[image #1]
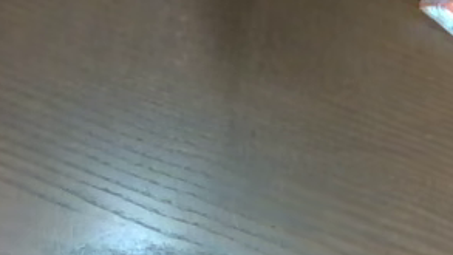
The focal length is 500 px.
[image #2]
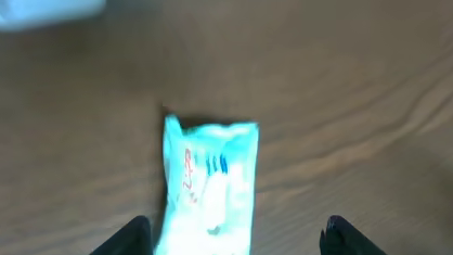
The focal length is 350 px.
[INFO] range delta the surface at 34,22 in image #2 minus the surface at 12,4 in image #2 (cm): 3.5
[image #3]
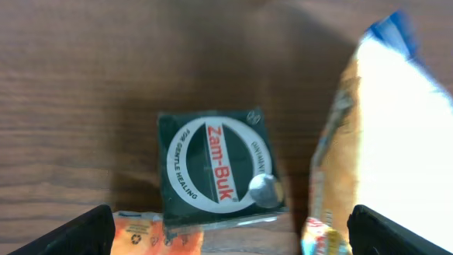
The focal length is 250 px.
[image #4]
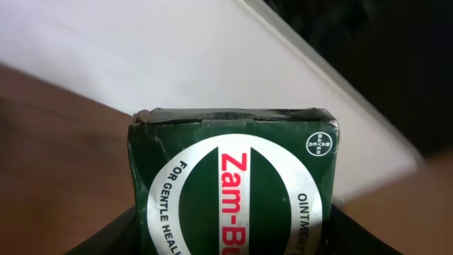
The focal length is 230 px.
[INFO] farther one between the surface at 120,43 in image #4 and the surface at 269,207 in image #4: surface at 120,43 in image #4
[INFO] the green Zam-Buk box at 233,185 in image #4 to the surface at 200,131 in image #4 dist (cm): 1.9
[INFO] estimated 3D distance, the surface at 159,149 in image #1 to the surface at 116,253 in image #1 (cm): 6.4
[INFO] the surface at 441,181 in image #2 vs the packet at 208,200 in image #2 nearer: packet at 208,200 in image #2
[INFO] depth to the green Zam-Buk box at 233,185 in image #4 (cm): 7.0
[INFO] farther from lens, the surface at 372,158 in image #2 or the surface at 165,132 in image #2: surface at 372,158 in image #2
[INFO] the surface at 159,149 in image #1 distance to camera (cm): 27.9
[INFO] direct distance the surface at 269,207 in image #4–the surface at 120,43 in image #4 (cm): 44.4
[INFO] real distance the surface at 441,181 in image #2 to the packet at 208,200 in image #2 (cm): 26.4
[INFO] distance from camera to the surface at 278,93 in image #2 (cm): 32.5
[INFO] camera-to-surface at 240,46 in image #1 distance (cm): 27.3
